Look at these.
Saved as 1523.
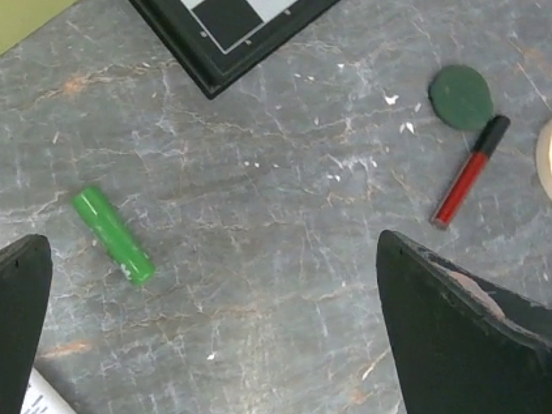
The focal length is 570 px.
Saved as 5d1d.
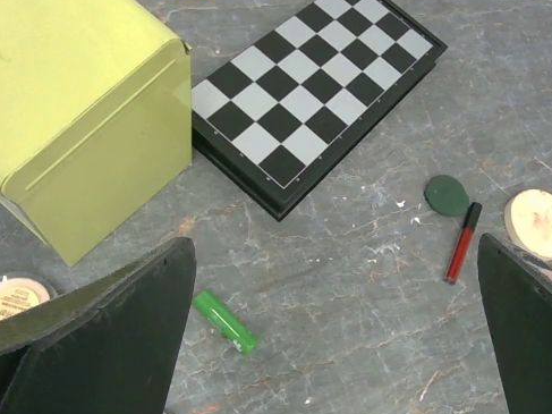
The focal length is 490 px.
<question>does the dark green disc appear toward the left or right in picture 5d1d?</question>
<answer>Right.</answer>
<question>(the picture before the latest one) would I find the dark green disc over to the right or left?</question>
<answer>Right.</answer>
